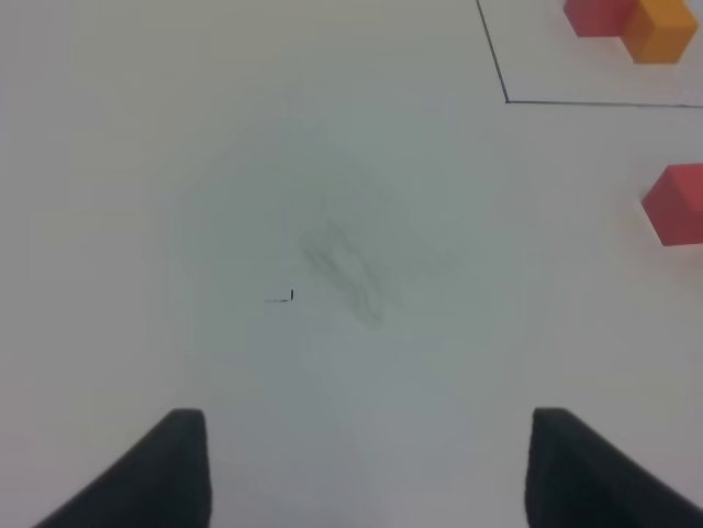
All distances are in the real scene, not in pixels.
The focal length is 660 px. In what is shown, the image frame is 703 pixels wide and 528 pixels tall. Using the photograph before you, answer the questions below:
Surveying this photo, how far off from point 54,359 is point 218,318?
9.4 cm

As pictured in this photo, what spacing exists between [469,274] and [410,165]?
0.345 feet

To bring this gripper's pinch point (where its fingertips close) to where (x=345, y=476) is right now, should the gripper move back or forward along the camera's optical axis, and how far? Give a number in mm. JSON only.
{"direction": "forward", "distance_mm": 237}

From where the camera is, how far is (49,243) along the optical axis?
1.428 feet

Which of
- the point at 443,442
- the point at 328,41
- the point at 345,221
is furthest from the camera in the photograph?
the point at 328,41

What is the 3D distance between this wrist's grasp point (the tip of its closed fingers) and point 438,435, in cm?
26.6

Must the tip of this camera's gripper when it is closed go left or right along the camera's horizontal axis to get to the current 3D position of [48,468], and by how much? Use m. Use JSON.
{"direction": "left", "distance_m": 0.165}

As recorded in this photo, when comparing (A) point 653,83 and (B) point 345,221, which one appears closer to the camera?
(B) point 345,221

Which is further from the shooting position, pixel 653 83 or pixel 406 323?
pixel 653 83

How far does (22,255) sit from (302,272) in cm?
17.7

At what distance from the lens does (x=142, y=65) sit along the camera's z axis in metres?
0.54

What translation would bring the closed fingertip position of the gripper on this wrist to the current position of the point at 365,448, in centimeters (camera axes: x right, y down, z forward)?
(0.1, 7.0, 24.7)

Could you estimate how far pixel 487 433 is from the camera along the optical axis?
1.251ft

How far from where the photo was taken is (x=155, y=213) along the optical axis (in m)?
0.46

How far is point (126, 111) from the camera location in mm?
510

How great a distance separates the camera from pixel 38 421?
14.42 inches

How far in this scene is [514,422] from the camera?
0.39 meters

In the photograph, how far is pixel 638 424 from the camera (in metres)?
0.39

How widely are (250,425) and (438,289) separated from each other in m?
0.15

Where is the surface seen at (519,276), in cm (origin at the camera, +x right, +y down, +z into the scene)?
(10.9, 0.6, 45.0)

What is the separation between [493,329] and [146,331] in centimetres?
21.4

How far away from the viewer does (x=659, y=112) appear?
56.5 cm

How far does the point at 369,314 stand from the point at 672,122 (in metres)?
0.33

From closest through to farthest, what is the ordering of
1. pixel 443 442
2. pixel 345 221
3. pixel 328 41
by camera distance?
pixel 443 442 < pixel 345 221 < pixel 328 41

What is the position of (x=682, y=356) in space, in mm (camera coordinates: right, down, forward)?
(204, 56, 423)

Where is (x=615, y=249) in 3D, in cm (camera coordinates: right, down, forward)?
(18.1, -1.3, 47.1)
